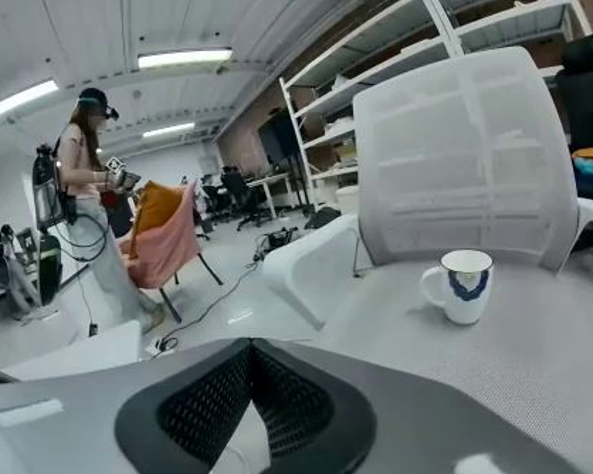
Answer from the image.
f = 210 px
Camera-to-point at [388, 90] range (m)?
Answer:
0.46 metres
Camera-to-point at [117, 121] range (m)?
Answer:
3.05 metres
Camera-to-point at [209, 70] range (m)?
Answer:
2.69 metres
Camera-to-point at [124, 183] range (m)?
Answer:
0.93 metres
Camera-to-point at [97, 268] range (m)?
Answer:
0.87 metres
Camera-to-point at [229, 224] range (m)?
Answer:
4.40 metres
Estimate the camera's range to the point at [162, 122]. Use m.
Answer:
3.93 metres
